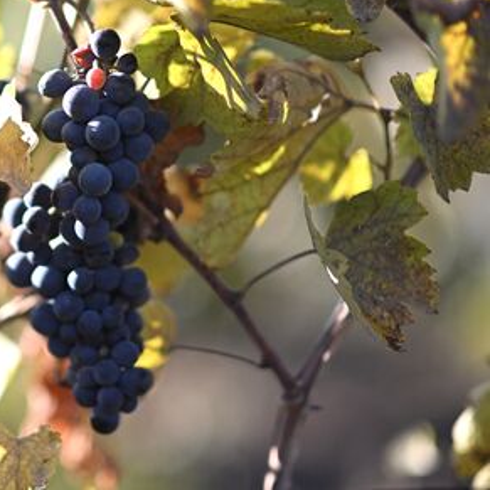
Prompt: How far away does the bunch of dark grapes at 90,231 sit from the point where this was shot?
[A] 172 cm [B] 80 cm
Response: [B]

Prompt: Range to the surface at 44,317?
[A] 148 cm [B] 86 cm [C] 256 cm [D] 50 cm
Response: [B]

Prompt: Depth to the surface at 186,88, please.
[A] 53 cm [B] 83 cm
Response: [B]

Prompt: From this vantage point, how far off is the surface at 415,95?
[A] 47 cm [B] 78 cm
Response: [B]

